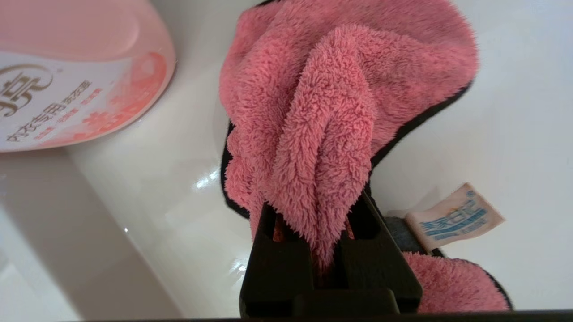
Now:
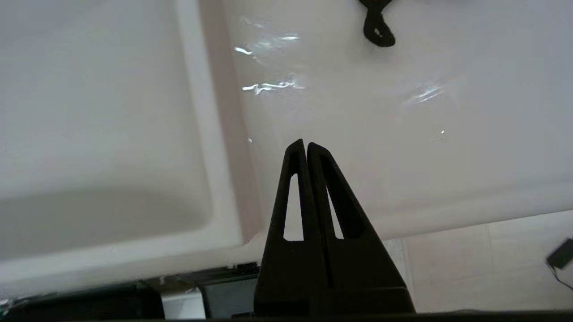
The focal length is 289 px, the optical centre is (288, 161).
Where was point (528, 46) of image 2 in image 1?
[529, 243]
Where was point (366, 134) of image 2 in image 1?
out of view
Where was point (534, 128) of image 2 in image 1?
out of view
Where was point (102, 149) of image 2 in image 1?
out of view
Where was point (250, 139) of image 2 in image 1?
out of view
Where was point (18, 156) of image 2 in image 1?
out of view
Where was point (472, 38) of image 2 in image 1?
[455, 257]
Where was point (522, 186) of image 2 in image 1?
out of view
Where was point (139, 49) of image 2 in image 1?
out of view
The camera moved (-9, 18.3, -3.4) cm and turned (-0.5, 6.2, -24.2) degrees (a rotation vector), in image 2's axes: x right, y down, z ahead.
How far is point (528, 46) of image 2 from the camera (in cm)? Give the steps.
In image 1: (529, 243)
Lens distortion: small
Without the rotation = (529, 243) rotated by (0.5, -6.2, 24.2) degrees = (432, 313)
Disparity in y = 313 − 46 = 267 px
Pixels from centre = 313 − 161 = 152 px
Depth = (focal length × move down − pixels from centre × move ahead) / disparity = (289 × 18.3 − 152 × (-3.4)) / 267 = (5288.7 − (-516.8)) / 267 = 5805.5 / 267 = 21.7 cm
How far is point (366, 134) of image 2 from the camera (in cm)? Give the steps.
In image 1: out of view, so can't triangulate
Depth by eye ≈ 22.9 cm
